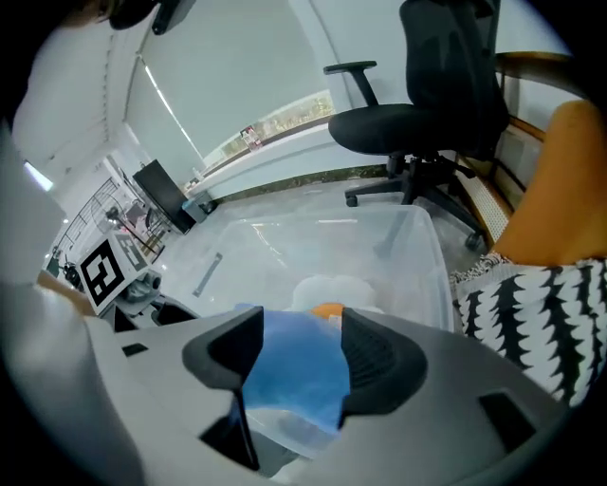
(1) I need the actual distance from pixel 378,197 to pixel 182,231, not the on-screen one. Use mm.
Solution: My estimate is 2338 mm.
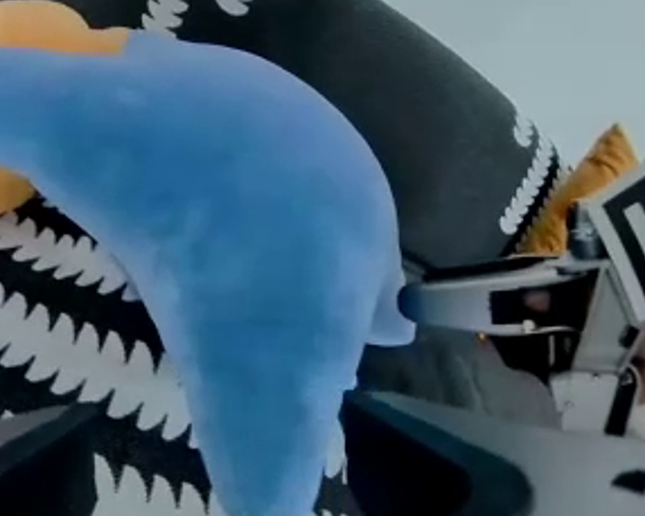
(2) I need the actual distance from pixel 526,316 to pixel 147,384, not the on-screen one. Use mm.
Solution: My estimate is 191 mm.
